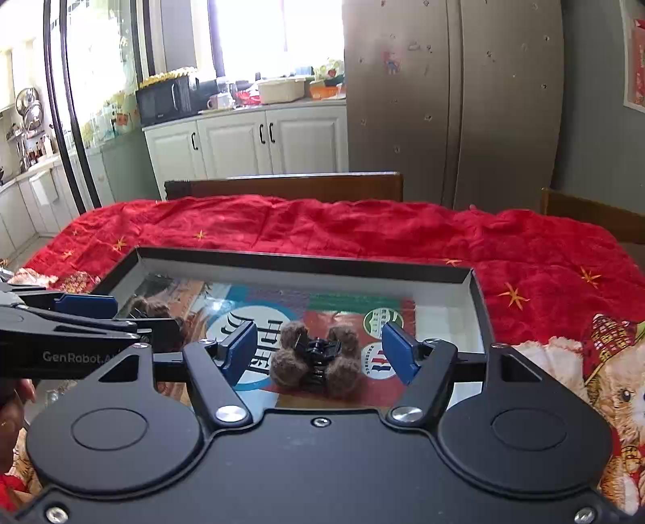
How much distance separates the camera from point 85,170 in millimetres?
1307

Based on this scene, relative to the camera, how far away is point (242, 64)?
172.4cm

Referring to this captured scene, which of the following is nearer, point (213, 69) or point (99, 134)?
point (99, 134)

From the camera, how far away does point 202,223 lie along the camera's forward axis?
374mm

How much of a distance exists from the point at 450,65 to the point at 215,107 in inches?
52.26

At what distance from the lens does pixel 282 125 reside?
148.6cm

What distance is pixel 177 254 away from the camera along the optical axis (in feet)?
0.874

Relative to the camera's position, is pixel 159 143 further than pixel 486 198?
Yes

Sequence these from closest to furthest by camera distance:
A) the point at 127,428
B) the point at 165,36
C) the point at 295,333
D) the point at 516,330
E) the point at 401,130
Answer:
the point at 127,428, the point at 295,333, the point at 516,330, the point at 401,130, the point at 165,36

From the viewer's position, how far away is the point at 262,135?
153.1 centimetres

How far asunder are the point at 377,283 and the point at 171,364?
0.177 metres

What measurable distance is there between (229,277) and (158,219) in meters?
0.227

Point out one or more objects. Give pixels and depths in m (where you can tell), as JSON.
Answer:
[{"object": "bear-print blanket", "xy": [604, 382]}, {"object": "tray", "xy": [301, 261], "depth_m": 0.239}]

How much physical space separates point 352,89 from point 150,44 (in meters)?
1.734

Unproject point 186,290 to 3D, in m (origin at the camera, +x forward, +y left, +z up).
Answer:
(0.260, 0.126, -0.034)

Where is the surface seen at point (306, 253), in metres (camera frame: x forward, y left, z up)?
(0.308, 0.014, 0.000)

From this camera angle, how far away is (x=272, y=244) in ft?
1.065

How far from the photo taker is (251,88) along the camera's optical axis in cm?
166.0
